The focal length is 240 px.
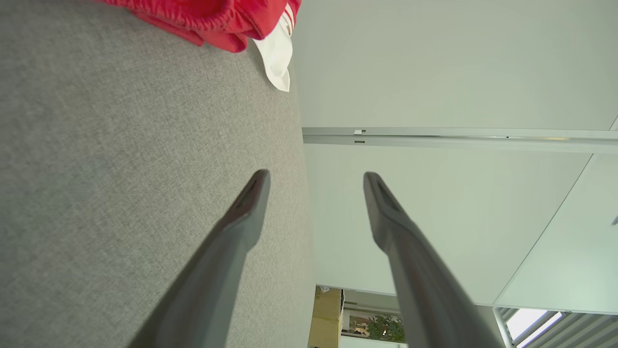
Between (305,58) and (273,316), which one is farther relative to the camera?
(305,58)

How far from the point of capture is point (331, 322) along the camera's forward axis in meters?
1.109

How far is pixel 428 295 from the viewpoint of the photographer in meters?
0.059

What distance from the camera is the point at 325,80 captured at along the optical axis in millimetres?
639

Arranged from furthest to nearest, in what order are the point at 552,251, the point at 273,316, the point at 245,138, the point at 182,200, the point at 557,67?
the point at 552,251, the point at 557,67, the point at 273,316, the point at 245,138, the point at 182,200

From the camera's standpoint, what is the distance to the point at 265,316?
260mm

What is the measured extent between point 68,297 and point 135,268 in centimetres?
2.9

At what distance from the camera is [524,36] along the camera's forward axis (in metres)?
0.474

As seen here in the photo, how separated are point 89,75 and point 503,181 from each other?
90.6 centimetres

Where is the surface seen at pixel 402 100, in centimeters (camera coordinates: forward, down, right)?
(63.0, -17.9, 25.3)

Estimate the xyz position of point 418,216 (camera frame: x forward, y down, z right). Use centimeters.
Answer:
(83.5, 17.7, 39.3)

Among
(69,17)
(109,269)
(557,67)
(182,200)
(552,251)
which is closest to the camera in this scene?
(69,17)

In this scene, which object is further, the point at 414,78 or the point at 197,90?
the point at 414,78

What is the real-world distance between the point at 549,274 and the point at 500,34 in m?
0.944

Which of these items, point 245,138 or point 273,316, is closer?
point 245,138

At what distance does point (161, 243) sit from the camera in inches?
4.72

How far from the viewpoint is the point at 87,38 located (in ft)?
0.256

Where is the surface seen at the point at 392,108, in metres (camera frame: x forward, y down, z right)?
(0.651, -0.164, 0.234)

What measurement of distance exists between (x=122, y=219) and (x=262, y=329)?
8.77 inches

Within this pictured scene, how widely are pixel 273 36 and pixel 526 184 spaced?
2.781 feet

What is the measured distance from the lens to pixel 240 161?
0.185 meters

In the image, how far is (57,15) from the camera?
2.68 inches

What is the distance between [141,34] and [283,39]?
15.2 centimetres
